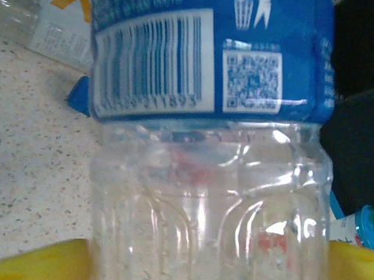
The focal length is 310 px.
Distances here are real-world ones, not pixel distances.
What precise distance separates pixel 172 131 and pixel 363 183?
673 millimetres

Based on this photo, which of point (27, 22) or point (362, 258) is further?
point (27, 22)

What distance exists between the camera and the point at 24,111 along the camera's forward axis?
0.26 meters

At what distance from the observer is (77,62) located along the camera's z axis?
27.2cm

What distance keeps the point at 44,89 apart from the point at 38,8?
0.07m

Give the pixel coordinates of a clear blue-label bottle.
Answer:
(207, 192)

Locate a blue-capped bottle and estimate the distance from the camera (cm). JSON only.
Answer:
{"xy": [365, 232], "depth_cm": 40.3}

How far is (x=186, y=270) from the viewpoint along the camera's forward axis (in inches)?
2.79

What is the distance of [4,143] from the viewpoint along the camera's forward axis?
23.6cm

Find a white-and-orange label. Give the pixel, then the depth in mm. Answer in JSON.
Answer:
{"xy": [58, 27], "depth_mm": 246}

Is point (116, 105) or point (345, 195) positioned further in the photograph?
point (345, 195)

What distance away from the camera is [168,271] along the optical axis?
72 millimetres

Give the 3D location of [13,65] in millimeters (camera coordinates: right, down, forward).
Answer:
(-148, -64, 267)

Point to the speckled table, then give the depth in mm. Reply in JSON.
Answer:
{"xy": [1, 153], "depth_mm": 232}

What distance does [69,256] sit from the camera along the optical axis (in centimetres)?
8.1

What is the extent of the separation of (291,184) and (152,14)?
0.157 ft

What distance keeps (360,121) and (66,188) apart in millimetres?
580

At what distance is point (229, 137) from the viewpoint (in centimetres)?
6.6

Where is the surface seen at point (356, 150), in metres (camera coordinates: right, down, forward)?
(0.353, 0.023, 0.622)

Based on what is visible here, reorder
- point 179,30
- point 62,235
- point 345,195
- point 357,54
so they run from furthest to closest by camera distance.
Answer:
point 345,195, point 62,235, point 357,54, point 179,30

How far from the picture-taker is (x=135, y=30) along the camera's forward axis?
6.5cm
